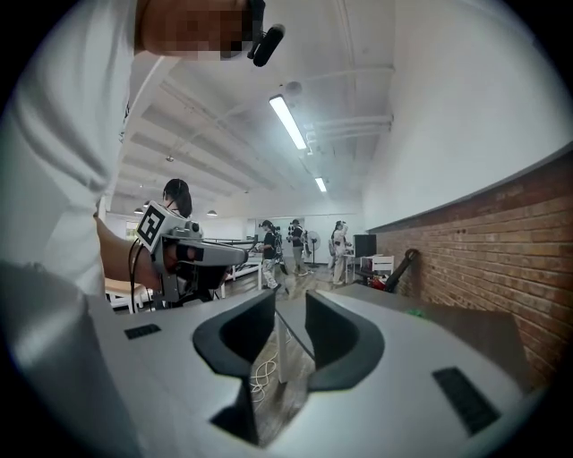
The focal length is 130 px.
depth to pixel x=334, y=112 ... 73 in.
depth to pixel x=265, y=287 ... 107 in.
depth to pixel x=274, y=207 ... 231 in.
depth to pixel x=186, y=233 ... 8 in.
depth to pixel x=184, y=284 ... 7 in.
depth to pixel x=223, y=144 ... 120 in.
